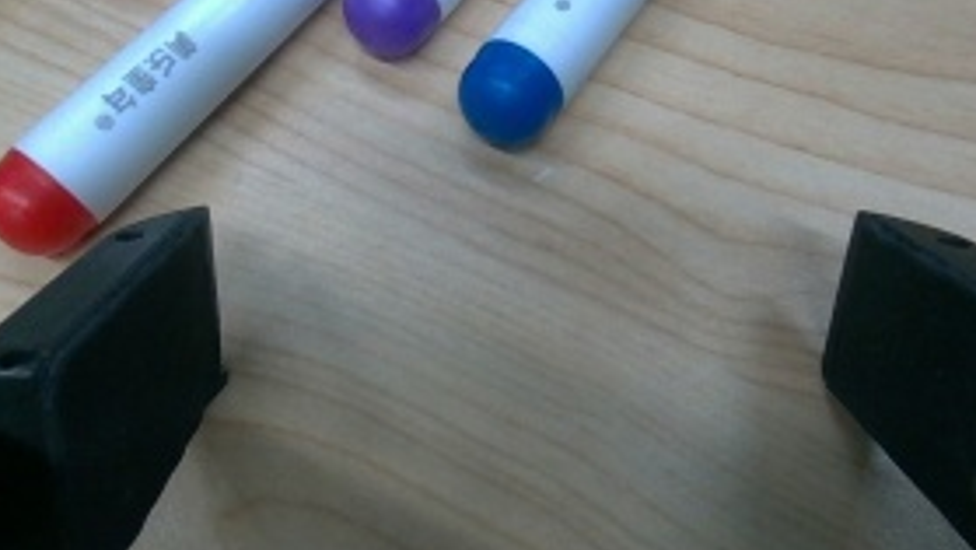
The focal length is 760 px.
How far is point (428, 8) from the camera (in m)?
0.117
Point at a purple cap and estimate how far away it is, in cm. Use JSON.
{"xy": [393, 12], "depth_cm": 11.5}
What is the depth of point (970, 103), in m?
0.120
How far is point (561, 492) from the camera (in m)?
0.094
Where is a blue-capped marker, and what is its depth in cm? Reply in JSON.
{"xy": [536, 57], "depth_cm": 10.7}
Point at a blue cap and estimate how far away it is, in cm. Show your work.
Position in the image: (512, 96)
Opposite edges: (472, 59), (543, 131)
Apparent span = sqrt((543 - 472)**2 + (131 - 59)**2) = 101 px
True span ~ 1.5 cm
Distance from the camera = focal length * true span / apparent span = 760 * 1.5 / 101 = 11.3 cm
